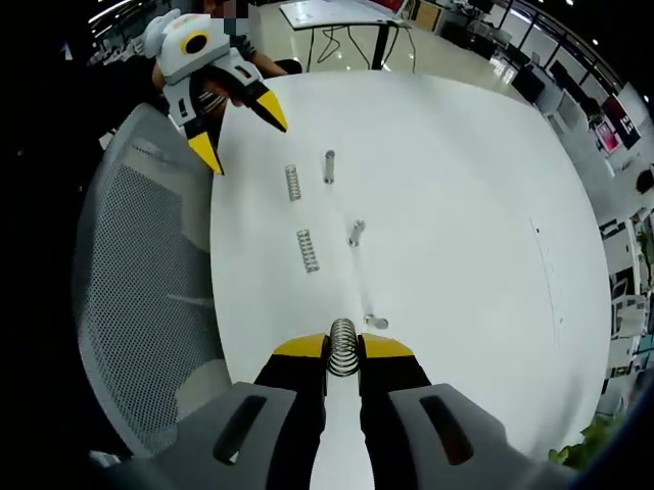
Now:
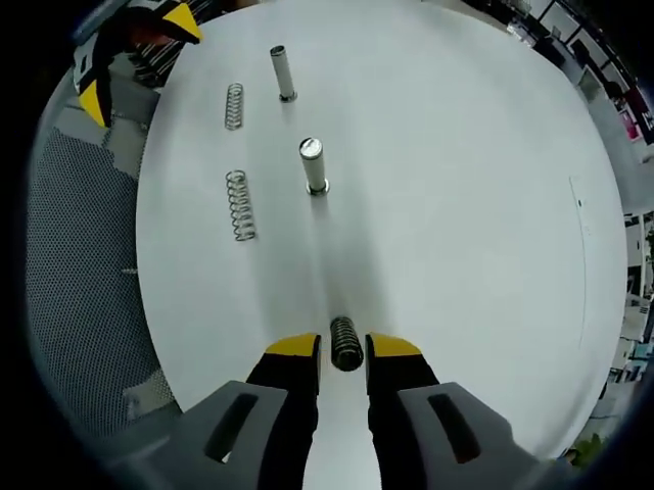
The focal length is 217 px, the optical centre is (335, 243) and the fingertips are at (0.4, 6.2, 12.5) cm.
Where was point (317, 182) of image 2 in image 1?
[354, 236]
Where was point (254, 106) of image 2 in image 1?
[308, 185]
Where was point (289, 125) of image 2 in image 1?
[332, 199]
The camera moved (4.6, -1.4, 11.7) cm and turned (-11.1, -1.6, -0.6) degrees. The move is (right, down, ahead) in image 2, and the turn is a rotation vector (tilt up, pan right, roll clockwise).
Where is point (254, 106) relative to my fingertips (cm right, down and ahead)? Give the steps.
Same point in image 1: (308, 185)
Lens distortion: too large to triangulate
Estimated depth ≈ 16.3 cm
Right of the camera ≈ -7.5 cm
Down from the camera ≈ -12.7 cm
Offset = (right, down, depth) - fingertips = (-7.5, -12.7, 16.3) - (0.4, 6.2, 12.5) = (-7.9, -18.9, 3.8) cm
Is that point where the fingertips would close? no
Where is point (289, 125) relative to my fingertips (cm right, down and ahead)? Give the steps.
Same point in image 1: (332, 199)
Lens distortion: too large to triangulate
Estimated depth ≈ 16.1 cm
Right of the camera ≈ -3.8 cm
Down from the camera ≈ -10.0 cm
Offset = (right, down, depth) - fingertips = (-3.8, -10.0, 16.1) - (0.4, 6.2, 12.5) = (-4.2, -16.2, 3.6) cm
Is that point where the fingertips would close? no
